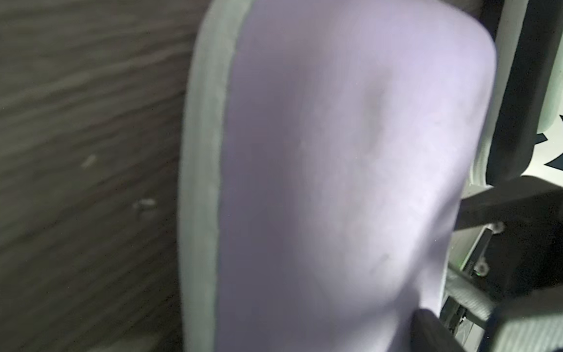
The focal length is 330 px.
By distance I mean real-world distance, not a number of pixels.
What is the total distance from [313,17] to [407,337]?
81 millimetres

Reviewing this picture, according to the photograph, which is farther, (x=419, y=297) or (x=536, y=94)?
(x=536, y=94)

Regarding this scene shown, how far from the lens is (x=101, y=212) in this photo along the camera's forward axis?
0.067 m

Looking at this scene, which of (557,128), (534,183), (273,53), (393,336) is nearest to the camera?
(273,53)

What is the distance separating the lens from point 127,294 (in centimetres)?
7.8

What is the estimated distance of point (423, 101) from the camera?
64mm

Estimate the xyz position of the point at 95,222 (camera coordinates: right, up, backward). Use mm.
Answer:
(-35, -8, -66)

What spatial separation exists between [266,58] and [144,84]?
2.4cm

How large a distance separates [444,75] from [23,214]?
81mm

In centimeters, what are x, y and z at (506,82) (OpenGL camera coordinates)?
(13.8, 5.4, -18.6)

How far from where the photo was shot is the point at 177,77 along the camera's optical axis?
65 millimetres

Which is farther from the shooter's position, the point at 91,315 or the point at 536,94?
the point at 536,94

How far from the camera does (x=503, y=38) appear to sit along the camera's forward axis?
0.182 meters

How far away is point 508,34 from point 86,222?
0.225 metres

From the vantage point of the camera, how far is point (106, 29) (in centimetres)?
5.6

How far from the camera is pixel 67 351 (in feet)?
0.237

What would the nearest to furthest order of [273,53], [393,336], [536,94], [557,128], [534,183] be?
[273,53], [393,336], [534,183], [536,94], [557,128]

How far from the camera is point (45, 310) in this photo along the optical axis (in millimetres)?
66

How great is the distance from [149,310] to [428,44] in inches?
3.30

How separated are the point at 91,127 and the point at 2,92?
0.49 inches

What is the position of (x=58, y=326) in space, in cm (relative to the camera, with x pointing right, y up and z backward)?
(-4.2, -2.7, -6.9)

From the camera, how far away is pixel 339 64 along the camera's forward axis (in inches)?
2.12

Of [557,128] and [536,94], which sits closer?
[536,94]
